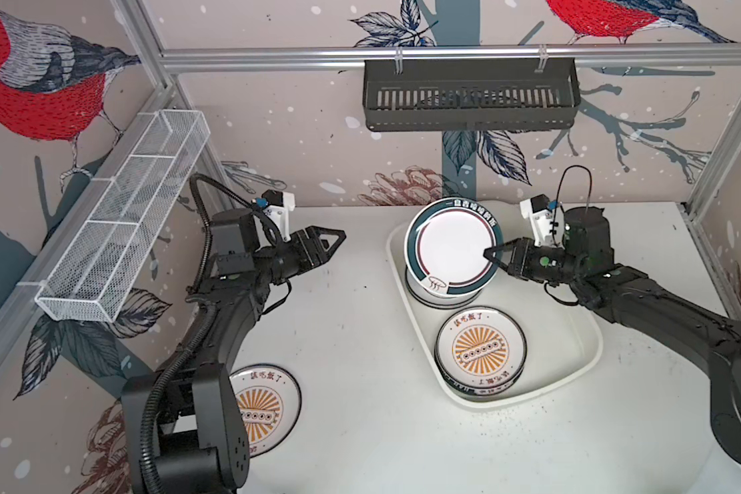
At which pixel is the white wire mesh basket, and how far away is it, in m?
(124, 207), 0.812 m
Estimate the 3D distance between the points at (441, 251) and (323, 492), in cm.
45.5
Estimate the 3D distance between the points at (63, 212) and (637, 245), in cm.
113.7
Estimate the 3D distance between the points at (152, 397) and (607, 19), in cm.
95.1
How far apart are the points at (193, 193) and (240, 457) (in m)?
0.39
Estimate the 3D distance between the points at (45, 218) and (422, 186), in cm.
75.6
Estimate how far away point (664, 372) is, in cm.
93.5
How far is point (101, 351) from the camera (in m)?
0.81
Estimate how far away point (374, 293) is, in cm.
108.0
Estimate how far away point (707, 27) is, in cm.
92.9
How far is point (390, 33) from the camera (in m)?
0.95
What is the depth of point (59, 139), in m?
0.74
